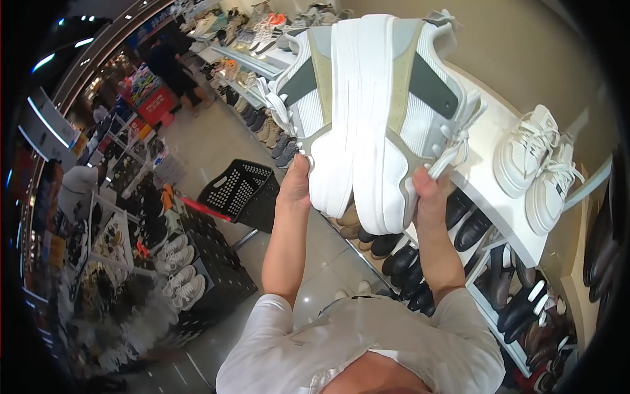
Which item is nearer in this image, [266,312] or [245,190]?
[266,312]

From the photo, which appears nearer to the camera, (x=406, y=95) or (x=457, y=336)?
(x=406, y=95)

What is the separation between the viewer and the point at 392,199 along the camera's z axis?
0.191m

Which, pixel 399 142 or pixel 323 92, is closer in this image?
pixel 399 142

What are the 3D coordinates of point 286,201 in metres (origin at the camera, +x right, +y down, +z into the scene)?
(-0.049, 0.011, 0.322)

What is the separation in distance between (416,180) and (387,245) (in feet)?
2.848

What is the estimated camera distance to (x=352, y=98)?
20.5cm

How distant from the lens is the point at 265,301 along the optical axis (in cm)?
32.8

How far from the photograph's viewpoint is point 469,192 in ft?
0.938

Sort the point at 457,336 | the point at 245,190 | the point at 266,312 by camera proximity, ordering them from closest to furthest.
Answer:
the point at 457,336, the point at 266,312, the point at 245,190

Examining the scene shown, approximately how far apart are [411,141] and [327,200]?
121 mm

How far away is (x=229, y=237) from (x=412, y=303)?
5.092 feet

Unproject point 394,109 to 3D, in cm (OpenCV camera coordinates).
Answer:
(7.4, -8.2, 17.2)

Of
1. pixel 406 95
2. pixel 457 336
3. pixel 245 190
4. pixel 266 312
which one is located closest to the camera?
pixel 406 95

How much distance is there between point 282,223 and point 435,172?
0.827ft

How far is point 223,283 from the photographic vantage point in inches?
40.27

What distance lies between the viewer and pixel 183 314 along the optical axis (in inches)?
33.31

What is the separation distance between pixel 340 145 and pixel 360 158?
0.029m

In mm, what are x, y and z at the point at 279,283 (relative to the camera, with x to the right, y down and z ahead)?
(-72, 168, 352)

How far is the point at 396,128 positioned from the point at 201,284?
3.723ft

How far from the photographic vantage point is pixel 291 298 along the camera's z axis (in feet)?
1.198

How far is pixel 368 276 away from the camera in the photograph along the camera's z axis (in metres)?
1.313

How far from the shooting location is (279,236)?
342 mm
